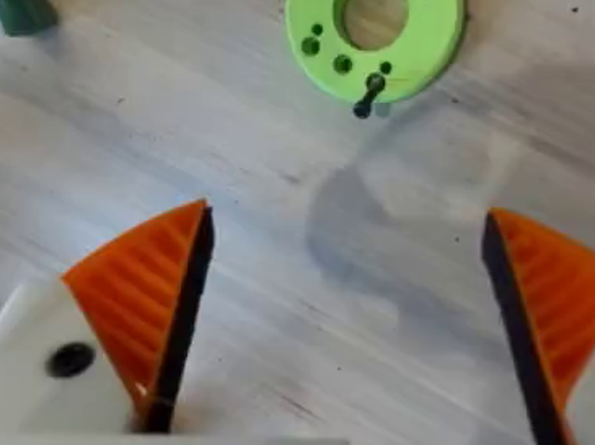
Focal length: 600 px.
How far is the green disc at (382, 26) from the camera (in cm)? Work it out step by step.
True size ≈ 9.0 cm
Edge pixels: (284, 26), (465, 26)
Size in the image = 465 − 284 = 181 px
Depth = focal length × true size ÷ size in the image = 600 × 9.0 ÷ 181 = 29.8 cm
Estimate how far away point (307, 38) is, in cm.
30.3
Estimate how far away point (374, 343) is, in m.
0.343
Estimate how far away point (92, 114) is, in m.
0.359
